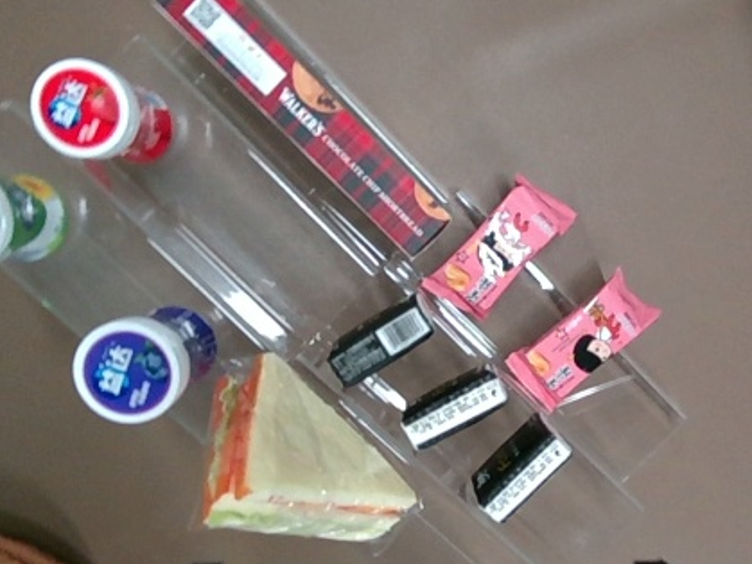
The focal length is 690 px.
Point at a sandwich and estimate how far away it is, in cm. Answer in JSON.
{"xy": [302, 466], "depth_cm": 38.6}
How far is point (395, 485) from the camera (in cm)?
45.4
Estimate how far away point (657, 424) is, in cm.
64.9
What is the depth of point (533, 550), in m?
0.654
